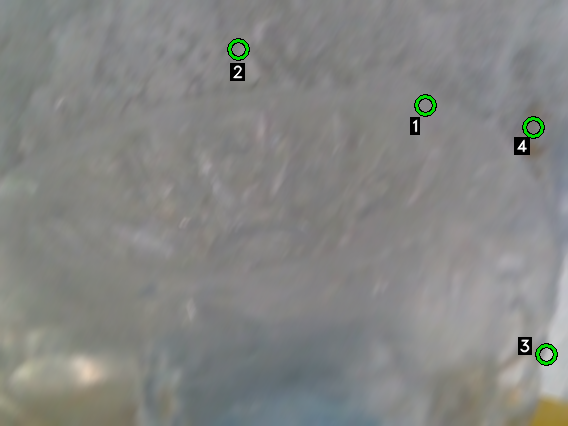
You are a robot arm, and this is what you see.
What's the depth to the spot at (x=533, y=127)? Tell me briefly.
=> Approximately 11.1 cm.
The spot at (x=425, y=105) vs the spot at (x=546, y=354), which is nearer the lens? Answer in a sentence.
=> It looks like the spot at (x=425, y=105) is nearer.
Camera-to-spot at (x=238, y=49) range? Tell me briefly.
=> 8.4 cm, roughly.
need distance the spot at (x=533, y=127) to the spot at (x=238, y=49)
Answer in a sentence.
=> They're about 7.3 cm apart.
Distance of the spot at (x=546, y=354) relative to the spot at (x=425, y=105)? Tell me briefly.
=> Best guess: 9.9 cm.
